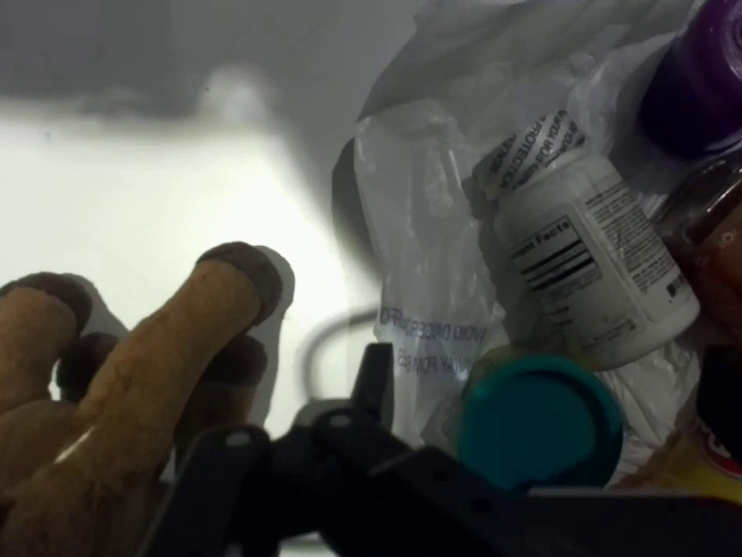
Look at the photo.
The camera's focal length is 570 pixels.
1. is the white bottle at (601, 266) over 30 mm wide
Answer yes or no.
yes
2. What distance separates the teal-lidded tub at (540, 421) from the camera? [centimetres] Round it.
~18 cm
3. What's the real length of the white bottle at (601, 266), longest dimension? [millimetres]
~82 mm
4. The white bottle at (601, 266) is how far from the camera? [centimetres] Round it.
~18 cm
